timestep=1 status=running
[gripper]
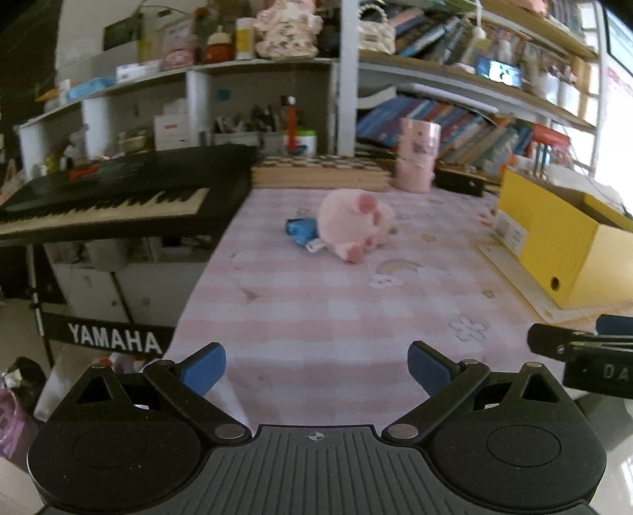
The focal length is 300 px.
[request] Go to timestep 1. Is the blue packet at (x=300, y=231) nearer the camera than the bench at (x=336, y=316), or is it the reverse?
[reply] the bench
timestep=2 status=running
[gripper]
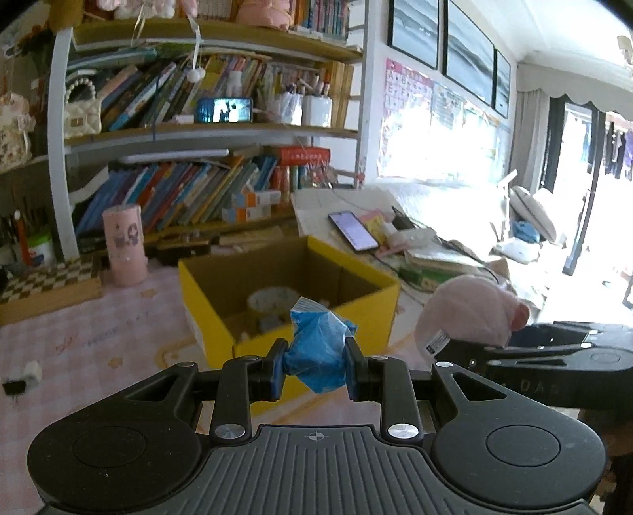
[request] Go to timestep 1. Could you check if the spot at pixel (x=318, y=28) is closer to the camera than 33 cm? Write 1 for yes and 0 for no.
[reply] 0
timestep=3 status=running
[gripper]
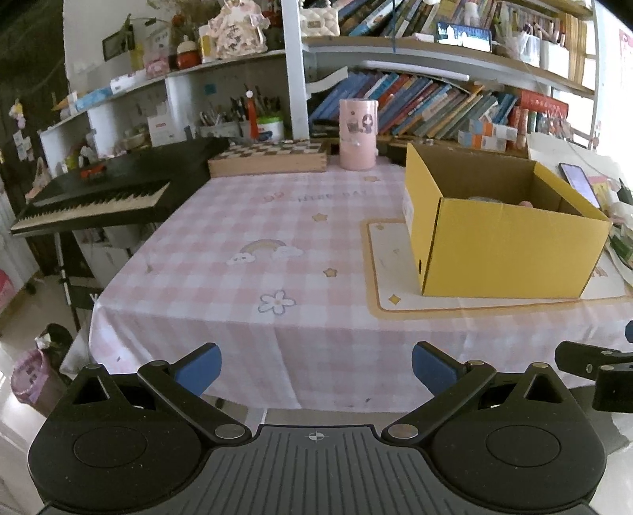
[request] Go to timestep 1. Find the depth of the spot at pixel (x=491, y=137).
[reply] 73.7 cm
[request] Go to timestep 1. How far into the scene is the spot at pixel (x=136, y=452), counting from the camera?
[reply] 4.6 cm
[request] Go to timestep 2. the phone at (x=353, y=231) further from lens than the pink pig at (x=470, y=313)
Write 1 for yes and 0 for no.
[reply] 1
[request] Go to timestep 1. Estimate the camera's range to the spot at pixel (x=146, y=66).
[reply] 59.9 cm
